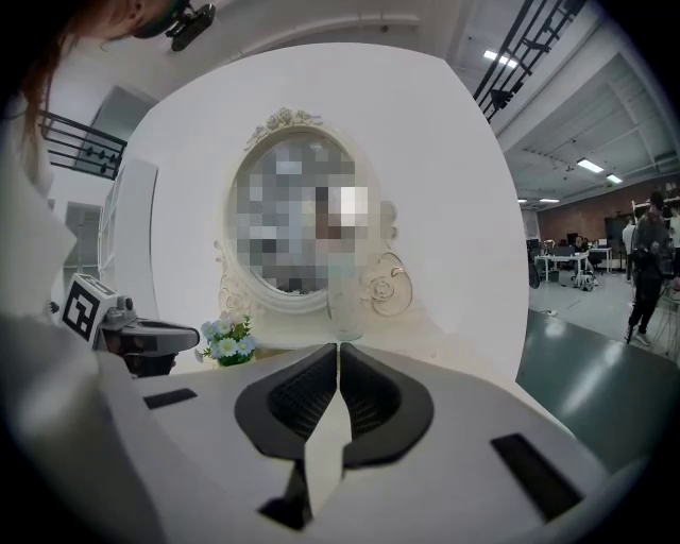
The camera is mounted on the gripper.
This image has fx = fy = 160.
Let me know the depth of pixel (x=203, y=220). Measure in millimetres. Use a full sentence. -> The camera's distance to pixel (x=203, y=220) comes out to 517 mm.
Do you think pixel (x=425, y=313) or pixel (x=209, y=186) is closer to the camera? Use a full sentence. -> Between pixel (x=425, y=313) and pixel (x=209, y=186), the lens is nearest to pixel (x=425, y=313).
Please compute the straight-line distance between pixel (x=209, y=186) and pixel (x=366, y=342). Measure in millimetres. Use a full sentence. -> From pixel (x=209, y=186) to pixel (x=366, y=342) it is 795 mm.
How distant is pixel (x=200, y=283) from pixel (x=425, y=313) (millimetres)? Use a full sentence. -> In the real scene, pixel (x=425, y=313) and pixel (x=200, y=283) are separated by 824 mm, point to point.
